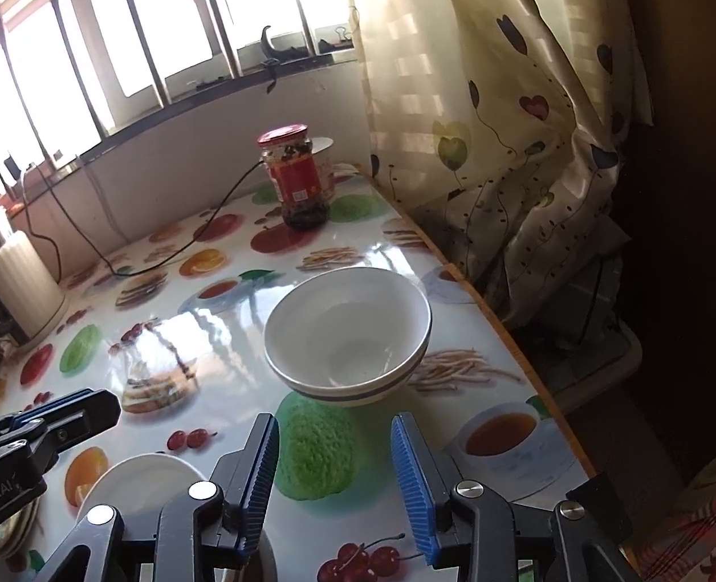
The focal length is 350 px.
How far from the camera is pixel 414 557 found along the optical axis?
0.152 metres

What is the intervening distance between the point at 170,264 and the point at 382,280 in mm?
382

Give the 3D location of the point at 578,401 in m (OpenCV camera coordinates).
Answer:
(0.419, 0.192, 0.540)

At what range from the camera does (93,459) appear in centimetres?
22.8

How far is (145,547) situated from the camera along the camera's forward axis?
0.169 ft

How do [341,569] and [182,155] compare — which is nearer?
[341,569]

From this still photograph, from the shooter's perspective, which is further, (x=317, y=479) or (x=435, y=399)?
(x=435, y=399)

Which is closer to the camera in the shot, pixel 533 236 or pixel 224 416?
pixel 224 416

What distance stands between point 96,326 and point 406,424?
1.579 ft

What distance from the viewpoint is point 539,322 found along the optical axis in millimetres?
577

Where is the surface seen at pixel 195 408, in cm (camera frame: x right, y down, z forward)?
(-13.8, 9.7, 26.2)

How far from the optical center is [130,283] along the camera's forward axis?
468 mm

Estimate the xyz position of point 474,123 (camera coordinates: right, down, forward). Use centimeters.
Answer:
(16.7, -24.1, 44.1)

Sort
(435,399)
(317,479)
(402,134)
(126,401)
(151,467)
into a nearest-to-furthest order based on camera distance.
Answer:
(151,467) → (317,479) → (435,399) → (126,401) → (402,134)

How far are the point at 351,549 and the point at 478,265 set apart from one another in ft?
1.445

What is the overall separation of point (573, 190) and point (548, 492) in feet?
1.350

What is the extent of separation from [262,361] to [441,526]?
0.250 m

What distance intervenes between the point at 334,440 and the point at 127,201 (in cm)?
62.6

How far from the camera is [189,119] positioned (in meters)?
0.528

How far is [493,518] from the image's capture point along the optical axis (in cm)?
6.1

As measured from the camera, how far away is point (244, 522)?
6.4 cm

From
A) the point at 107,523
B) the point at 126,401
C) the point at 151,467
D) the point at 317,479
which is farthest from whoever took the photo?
the point at 126,401

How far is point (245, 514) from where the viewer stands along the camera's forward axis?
66mm
